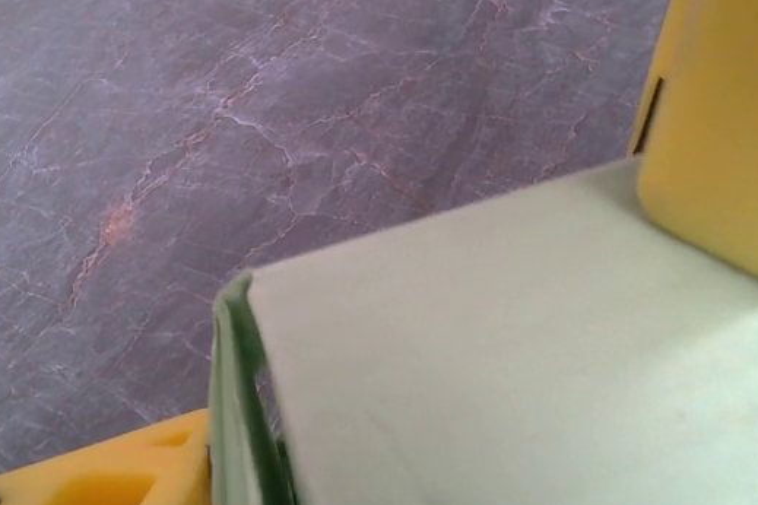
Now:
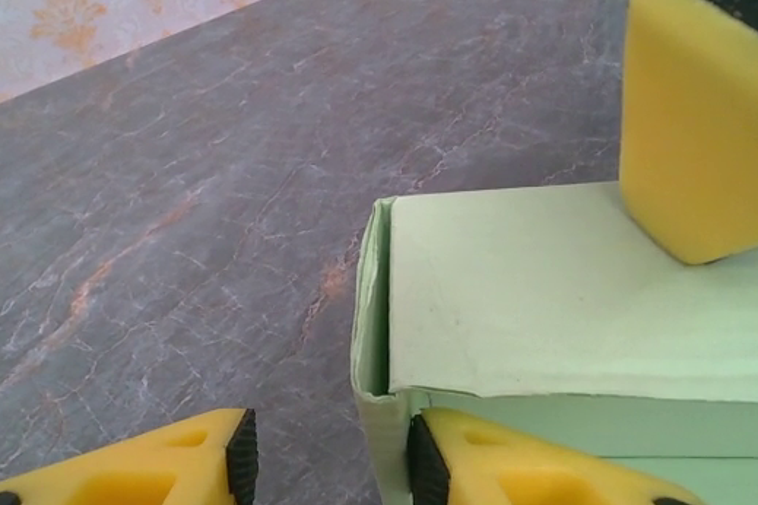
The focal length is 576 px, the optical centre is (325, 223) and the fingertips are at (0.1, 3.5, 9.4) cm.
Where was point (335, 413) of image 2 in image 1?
[106, 394]
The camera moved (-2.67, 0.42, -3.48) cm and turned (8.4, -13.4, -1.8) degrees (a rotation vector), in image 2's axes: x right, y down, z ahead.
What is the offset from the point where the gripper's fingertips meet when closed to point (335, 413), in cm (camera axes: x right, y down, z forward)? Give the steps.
Same point in image 1: (106, 394)
Lens distortion: small
With the camera's turn undone = (106, 394) rotated by (-8.4, 13.4, 1.8) degrees = (236, 472)
Parallax in x = 236 - 335 = -99 px
Pixels from centre = 236 - 325 = -89 px
Depth = (focal length * move right - pixels from centre * move ahead) / parallax = (576 * (-2.67) - (-89) * (-3.48)) / (-99) = (-1537.92 - 309.72) / (-99) = -1847.64 / (-99) = 18.7 cm
Right of the camera = (x - centre x) * depth / focal length = (335 - 325) * 18.7 / 576 = 0.3 cm
Down from the camera = (y - centre y) * depth / focal length = (413 - 223) * 18.7 / 576 = 6.2 cm
From the fingertips = (right, down, depth) - fingertips = (0.3, 6.2, 18.7) - (0.1, 3.5, 9.4) = (0.2, 2.7, 9.3) cm
Between the fingers? no
